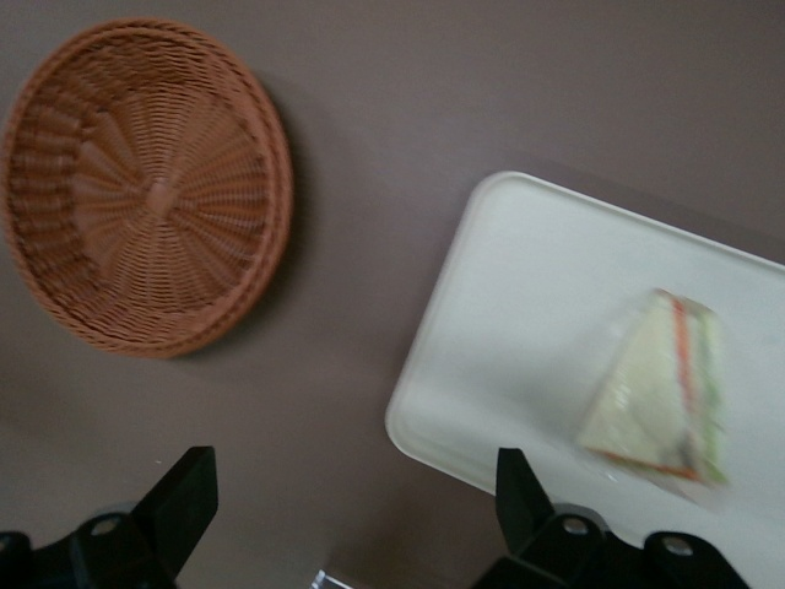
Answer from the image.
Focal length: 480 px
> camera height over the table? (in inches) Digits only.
16.4
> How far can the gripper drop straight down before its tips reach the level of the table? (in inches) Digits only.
10.4
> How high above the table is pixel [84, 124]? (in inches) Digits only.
0.7
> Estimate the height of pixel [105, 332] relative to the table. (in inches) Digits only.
1.9
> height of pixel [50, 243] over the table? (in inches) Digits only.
1.3
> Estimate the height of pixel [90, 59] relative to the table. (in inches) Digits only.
1.7
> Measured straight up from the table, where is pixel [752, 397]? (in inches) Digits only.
0.0
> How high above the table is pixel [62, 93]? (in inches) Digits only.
1.5
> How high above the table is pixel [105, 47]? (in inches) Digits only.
1.8
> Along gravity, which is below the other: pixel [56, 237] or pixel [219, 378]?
pixel [219, 378]
